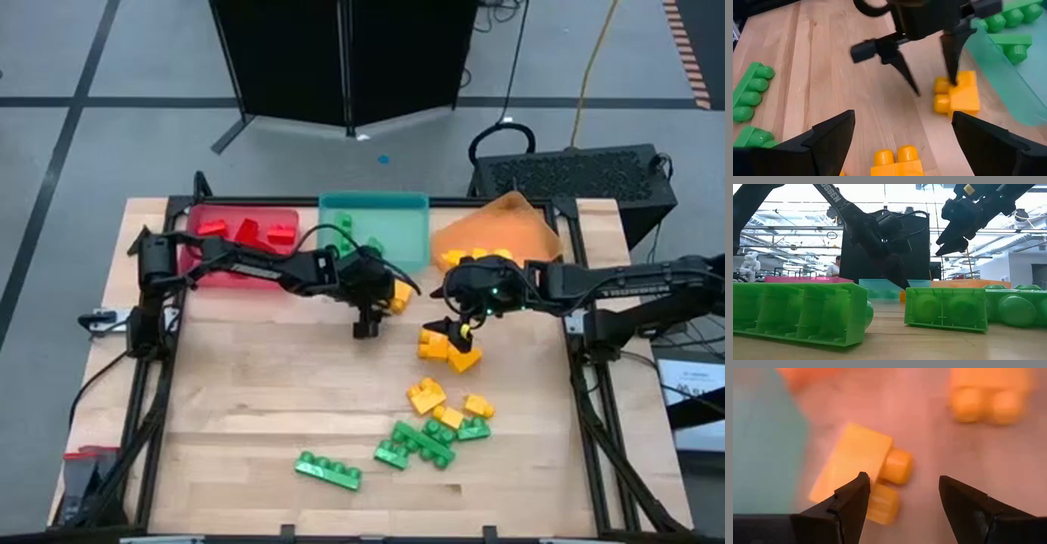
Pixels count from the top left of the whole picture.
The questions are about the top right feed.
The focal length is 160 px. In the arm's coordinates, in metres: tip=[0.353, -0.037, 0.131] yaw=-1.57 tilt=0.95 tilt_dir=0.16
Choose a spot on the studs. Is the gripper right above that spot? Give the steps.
Studs: at (943, 87)
Going straight down, the gripper lands at: (920, 152)
Offset right in the picture ≈ 0.043 m
Offset up in the picture ≈ 0.084 m
Picture right, in the arm's axes = (cos(yaw), sin(yaw)) = (cos(-1.57), sin(-1.57)) = (0.001, -1.000)
Picture up, in the arm's axes = (-sin(yaw), cos(yaw)) = (1.000, 0.001)
Move = offset right * picture right + offset up * picture up = 0.043 * (0.001, -1.000) + 0.084 * (1.000, 0.001) = (0.084, -0.043) m
Target = tip + move = (0.353, -0.037) + (0.084, -0.043) = (0.437, -0.080) m
Distance to move = sqrt(0.084^2 + (-0.043)^2) = 0.094 m
Lined up (within 0.02 m)? 0.094 >= 0.02, so no
